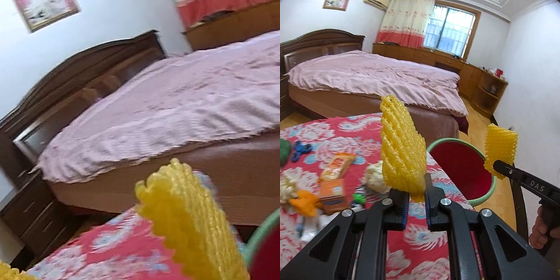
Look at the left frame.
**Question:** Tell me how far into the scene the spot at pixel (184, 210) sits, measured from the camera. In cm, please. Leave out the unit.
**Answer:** 8.8

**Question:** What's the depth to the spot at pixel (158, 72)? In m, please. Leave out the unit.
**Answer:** 2.490

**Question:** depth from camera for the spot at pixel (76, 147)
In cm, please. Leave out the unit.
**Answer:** 169.7

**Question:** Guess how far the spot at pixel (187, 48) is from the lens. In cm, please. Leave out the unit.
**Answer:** 352.0

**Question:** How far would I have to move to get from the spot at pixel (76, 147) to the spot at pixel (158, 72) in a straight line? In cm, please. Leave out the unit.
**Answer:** 113.1

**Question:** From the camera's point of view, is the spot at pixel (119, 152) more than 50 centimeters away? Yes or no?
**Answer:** Yes

